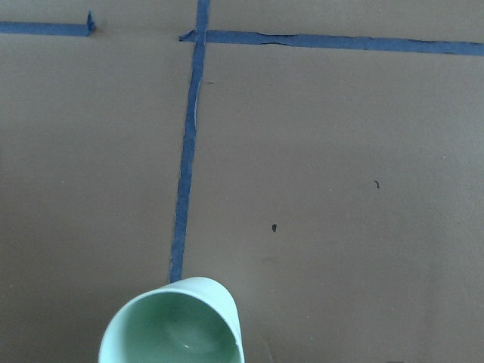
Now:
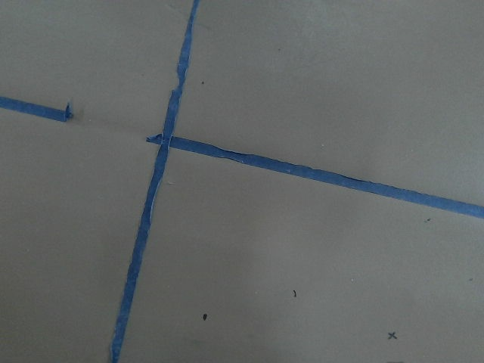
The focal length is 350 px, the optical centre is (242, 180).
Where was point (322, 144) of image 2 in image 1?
[379, 9]
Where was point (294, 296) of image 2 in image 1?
[377, 187]
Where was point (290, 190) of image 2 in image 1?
[350, 66]
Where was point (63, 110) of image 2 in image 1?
[85, 23]
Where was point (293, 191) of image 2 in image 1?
[354, 67]
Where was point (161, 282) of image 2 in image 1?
[217, 195]
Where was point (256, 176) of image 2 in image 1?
[309, 57]
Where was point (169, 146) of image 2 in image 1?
[205, 41]
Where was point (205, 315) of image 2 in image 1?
[274, 226]
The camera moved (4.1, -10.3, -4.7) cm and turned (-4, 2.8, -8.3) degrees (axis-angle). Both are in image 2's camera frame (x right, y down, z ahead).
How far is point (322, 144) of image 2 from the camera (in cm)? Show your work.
Match in image 1: (379, 9)
Lens distortion: small
With the camera's turn undone = (379, 9) rotated by (4, -2.8, 8.3) degrees = (389, 3)
Disparity in y = 3 - 144 = -141 px
Pixels from centre = 3 - 180 = -177 px
Depth = (focal length * move down - pixels from centre * move ahead) / disparity = (350 * (-10.3) - (-177) * (-4.7)) / (-141) = (-3605 - 831.9) / (-141) = -4436.9 / (-141) = 31.5 cm
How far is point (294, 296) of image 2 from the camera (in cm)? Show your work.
Match in image 1: (377, 187)
Lens distortion: small
With the camera's turn undone = (377, 187) rotated by (4, -2.8, 8.3) degrees = (357, 181)
Disparity in y = 181 - 296 = -115 px
Pixels from centre = 181 - 180 = 1 px
Depth = (focal length * move down - pixels from centre * move ahead) / disparity = (350 * (-10.3) - 1 * (-4.7)) / (-115) = (-3605 - (-4.7)) / (-115) = -3600.3 / (-115) = 31.3 cm
